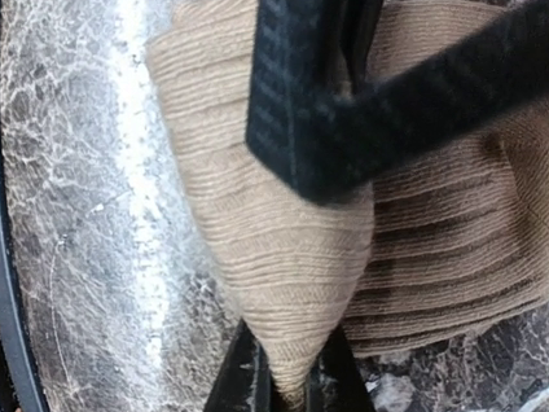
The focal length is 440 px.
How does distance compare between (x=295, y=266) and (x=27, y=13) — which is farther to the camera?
(x=27, y=13)

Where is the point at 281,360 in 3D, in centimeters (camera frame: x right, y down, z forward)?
(0.1, 2.4, 6.7)

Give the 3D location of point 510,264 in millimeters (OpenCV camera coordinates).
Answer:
(54, 14, 92)

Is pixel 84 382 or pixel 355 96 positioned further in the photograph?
pixel 84 382

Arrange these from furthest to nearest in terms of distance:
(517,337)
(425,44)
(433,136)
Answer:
(517,337), (425,44), (433,136)

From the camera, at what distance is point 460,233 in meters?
0.093

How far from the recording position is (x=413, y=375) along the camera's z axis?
0.108 meters

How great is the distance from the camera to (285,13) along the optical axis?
0.053 meters

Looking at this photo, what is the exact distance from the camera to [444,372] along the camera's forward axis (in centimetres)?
10.8

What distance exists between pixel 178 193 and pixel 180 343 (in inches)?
1.49

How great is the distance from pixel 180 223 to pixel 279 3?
2.50 inches

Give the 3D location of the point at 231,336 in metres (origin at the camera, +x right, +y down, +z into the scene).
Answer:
(-0.011, 0.032, 0.107)

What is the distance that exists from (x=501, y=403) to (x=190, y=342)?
0.296ft

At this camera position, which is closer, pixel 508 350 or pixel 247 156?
pixel 247 156

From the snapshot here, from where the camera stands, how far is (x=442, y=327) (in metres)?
0.096

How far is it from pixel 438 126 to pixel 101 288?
0.089 meters

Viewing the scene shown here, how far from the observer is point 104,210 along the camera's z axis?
10.3 centimetres

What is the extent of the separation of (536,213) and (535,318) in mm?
36

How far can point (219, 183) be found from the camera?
6.8 centimetres

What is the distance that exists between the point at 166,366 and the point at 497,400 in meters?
0.094

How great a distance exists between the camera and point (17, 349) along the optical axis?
0.107 m

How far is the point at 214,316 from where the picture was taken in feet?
0.348

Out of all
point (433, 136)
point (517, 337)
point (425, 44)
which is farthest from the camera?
point (517, 337)
